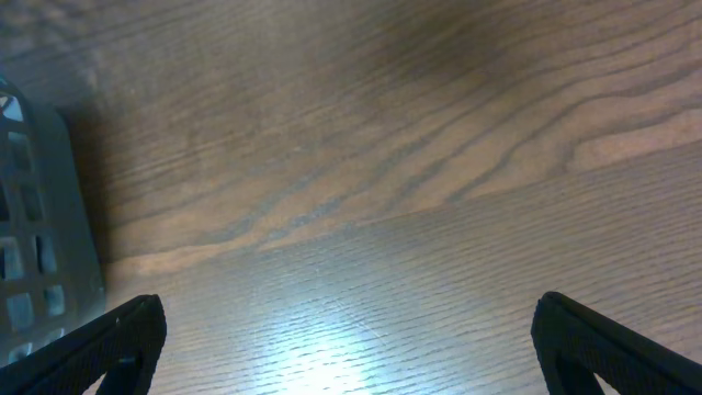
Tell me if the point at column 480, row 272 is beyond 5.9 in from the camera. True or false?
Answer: true
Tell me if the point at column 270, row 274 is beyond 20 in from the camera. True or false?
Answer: false
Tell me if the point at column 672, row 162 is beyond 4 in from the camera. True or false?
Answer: true
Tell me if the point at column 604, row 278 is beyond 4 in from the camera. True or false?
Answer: true
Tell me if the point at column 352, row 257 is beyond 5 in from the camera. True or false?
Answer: true
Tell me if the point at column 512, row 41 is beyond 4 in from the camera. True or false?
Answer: true
